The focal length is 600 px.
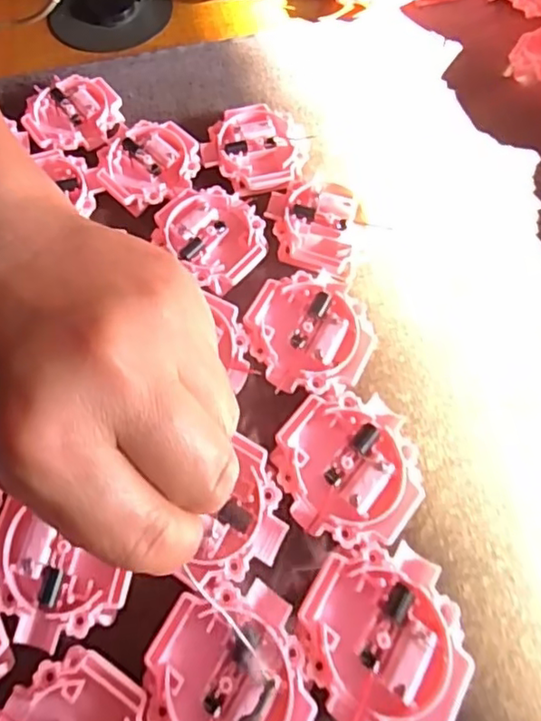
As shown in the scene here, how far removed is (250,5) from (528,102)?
0.594 ft

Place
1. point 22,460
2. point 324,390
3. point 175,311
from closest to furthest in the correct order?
point 22,460, point 175,311, point 324,390

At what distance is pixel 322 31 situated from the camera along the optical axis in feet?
1.137

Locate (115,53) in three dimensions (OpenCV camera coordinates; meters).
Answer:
(-0.097, -0.192, 0.332)

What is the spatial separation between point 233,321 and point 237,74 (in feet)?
0.535

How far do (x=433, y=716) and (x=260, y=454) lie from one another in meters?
0.091

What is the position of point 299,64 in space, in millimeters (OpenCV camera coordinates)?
(18, -179, 335)

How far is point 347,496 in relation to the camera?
250mm

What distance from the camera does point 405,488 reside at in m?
0.254

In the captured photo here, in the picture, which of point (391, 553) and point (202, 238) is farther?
point (202, 238)

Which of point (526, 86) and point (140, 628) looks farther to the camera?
point (526, 86)

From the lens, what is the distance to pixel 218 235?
0.918 feet

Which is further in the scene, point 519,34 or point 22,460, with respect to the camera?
point 519,34

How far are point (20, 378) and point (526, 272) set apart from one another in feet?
0.797

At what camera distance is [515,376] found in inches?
11.22

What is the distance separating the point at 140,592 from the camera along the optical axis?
24.3 cm

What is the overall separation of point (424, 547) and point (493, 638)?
0.033 meters

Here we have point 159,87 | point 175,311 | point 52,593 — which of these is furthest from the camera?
point 159,87

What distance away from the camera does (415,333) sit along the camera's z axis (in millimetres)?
288

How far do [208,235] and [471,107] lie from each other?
17.7cm

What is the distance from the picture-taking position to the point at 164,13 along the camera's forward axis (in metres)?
0.351

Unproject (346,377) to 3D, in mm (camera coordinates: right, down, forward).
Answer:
(29, 2, 265)

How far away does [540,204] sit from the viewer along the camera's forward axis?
31.5 cm
